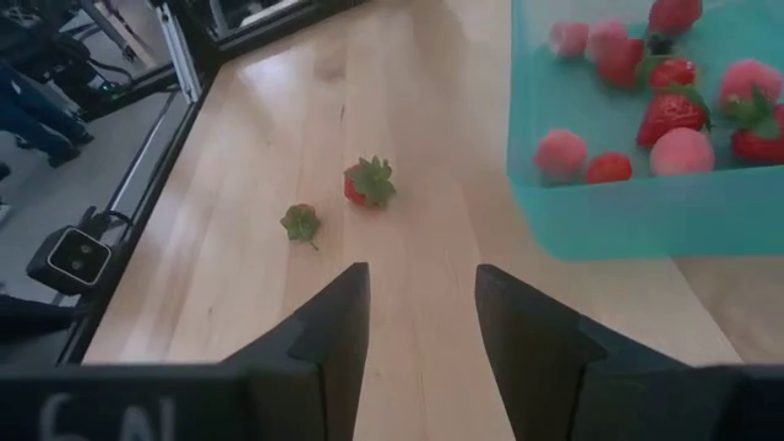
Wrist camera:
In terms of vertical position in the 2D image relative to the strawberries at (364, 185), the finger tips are further down.
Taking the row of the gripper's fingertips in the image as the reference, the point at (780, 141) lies above it.
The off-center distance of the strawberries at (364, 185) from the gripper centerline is 3cm left.
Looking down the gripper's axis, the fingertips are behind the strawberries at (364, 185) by 18cm.
